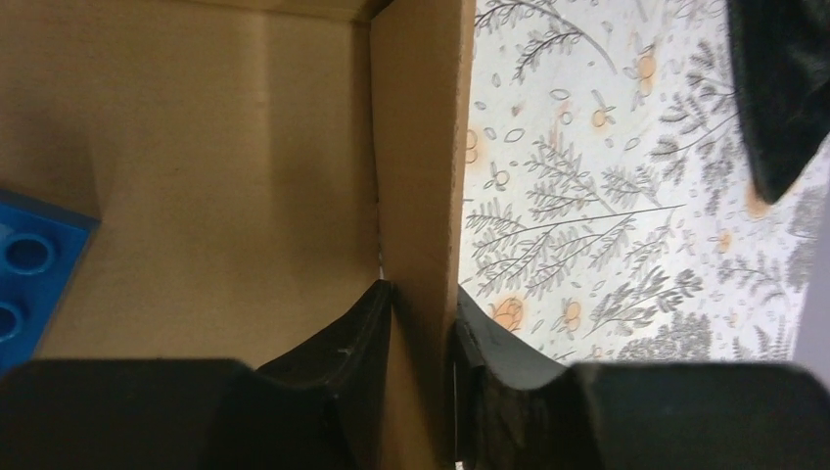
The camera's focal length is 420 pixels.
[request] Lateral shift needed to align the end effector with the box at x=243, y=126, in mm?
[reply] left: 53
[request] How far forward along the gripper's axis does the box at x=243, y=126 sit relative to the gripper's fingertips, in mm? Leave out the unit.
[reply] 27
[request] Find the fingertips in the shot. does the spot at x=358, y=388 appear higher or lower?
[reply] lower
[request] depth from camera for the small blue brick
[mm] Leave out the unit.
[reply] 98
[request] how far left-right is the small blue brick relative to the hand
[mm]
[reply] left: 87
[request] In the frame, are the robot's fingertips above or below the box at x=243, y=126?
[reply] below
